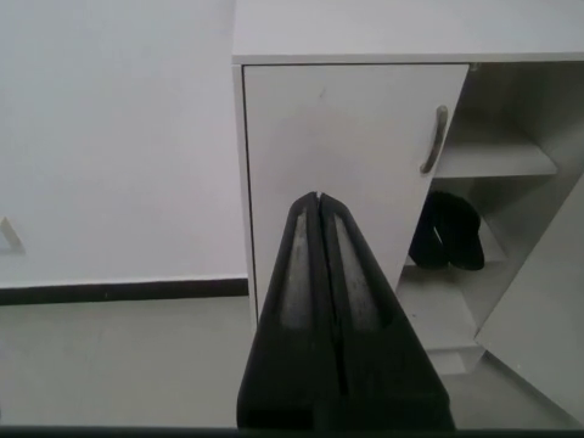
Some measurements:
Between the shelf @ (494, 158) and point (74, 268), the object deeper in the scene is point (74, 268).
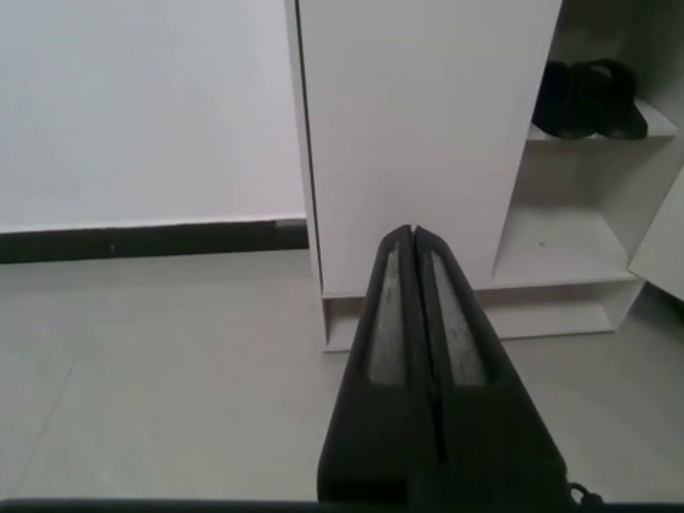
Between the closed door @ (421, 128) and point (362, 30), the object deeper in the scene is the closed door @ (421, 128).
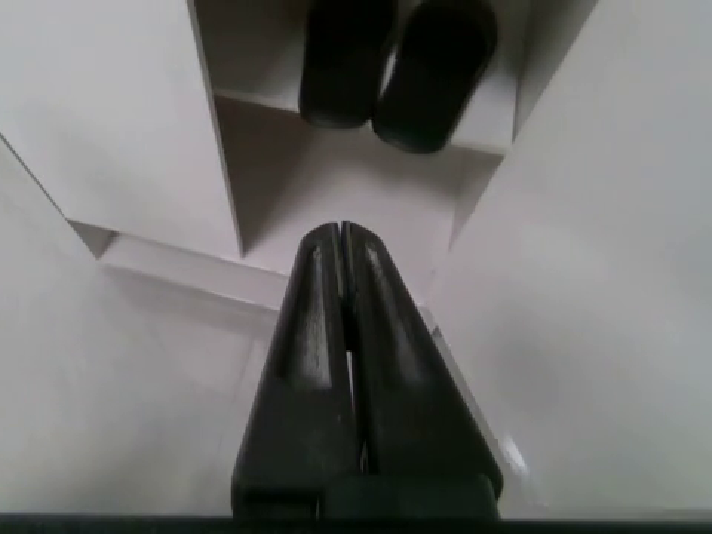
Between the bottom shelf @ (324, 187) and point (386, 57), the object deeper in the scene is the bottom shelf @ (324, 187).
